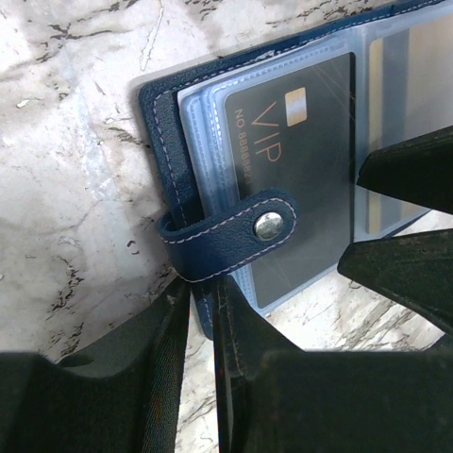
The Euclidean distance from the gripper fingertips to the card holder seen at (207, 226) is 0.04 m.
